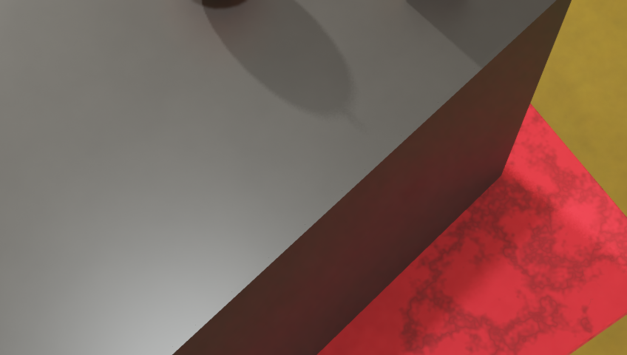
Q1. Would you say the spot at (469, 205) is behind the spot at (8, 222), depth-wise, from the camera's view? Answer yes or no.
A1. Yes.

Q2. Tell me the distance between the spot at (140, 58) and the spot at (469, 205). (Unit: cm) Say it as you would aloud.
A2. Forty-seven centimetres.

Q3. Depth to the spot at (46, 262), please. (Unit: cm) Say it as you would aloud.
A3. Seventy-four centimetres.

